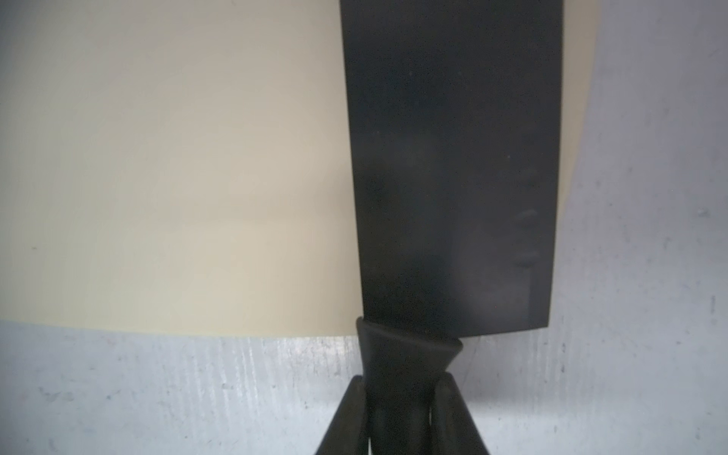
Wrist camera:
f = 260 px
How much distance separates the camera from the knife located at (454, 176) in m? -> It's roughly 0.087 m from the lens.
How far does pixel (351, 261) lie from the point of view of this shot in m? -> Approximately 0.096 m.
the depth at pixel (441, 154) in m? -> About 0.085 m from the camera.
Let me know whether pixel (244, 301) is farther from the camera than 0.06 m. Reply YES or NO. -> YES
